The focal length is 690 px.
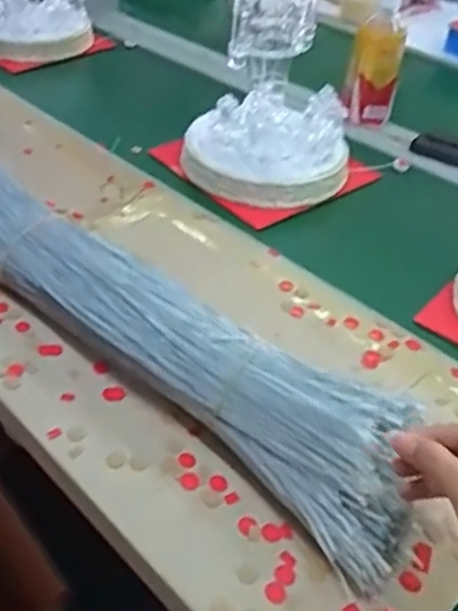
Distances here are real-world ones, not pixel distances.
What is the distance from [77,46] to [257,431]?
2.930 ft

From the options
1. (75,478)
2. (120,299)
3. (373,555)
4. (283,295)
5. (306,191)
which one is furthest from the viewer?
(306,191)

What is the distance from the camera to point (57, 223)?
0.668m

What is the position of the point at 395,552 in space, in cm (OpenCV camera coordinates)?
(11.1, 16.6, 50.3)

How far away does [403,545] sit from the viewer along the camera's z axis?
509 mm

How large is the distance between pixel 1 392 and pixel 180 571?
0.213 m

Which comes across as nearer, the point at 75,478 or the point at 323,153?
the point at 75,478

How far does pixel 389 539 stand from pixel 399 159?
58.2 centimetres

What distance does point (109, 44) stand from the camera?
1.204m

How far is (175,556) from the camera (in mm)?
482

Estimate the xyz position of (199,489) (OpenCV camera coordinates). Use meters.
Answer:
(-0.023, 0.135, 0.526)

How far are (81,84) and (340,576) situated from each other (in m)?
0.958

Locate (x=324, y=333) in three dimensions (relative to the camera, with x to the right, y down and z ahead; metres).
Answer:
(0.089, 0.025, 0.677)

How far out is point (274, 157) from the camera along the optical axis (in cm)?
83.8

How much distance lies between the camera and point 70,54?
1157 millimetres

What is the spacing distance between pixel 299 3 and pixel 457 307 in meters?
0.378

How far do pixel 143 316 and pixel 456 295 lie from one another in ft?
1.082

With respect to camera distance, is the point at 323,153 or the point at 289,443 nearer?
the point at 289,443

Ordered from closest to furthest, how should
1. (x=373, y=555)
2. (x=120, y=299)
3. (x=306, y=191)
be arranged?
(x=373, y=555) < (x=120, y=299) < (x=306, y=191)

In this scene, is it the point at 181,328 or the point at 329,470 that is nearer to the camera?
the point at 329,470

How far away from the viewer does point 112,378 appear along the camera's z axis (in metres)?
0.594

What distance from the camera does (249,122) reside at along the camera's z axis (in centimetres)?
81.2

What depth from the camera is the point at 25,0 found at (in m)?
1.109
